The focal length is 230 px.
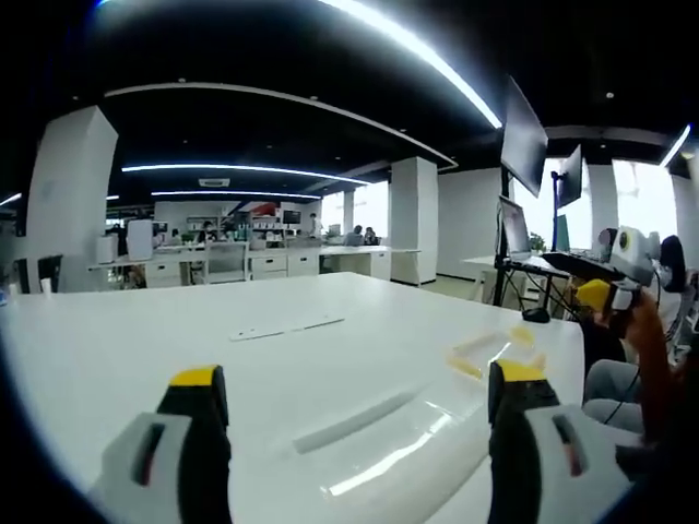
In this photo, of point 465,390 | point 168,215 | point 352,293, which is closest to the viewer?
point 465,390

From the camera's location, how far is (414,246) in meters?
4.38

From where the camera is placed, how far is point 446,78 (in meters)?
1.67

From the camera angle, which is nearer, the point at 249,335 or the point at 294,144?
the point at 249,335

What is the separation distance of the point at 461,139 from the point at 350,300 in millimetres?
3995

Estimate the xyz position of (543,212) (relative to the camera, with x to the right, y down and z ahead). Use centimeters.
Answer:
(367.4, -94.7, 326.1)

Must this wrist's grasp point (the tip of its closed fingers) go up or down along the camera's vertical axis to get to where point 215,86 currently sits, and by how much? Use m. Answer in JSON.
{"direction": "up", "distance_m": 1.998}

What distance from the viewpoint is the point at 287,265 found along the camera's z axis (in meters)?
2.47

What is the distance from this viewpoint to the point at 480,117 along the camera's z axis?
2.59 metres

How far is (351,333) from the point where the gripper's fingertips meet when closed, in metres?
0.40

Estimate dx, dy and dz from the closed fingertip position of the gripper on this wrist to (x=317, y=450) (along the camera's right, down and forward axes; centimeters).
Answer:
(-3.7, 15.3, 5.9)

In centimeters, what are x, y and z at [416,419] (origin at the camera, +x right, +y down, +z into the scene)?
(7.9, 19.9, 23.1)

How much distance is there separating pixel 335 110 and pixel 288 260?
2.05 metres

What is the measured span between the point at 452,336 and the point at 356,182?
6021 mm

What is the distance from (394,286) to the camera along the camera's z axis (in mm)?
985

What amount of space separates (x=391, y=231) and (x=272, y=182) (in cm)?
341.5

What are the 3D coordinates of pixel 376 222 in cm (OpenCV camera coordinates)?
(59.0, -103.4, 602.9)

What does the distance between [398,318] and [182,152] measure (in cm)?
465.3

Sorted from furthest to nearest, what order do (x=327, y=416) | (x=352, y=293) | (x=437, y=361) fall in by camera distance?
(x=352, y=293)
(x=437, y=361)
(x=327, y=416)

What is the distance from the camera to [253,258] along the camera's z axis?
7.347 feet

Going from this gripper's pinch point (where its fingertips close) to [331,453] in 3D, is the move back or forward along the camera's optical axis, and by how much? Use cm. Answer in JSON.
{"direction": "forward", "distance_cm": 5.6}

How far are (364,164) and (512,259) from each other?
4.87 meters

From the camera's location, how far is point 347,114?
270.7 centimetres

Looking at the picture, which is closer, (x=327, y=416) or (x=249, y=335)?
(x=327, y=416)

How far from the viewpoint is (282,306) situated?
68.1 centimetres

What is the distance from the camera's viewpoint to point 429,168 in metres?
4.46
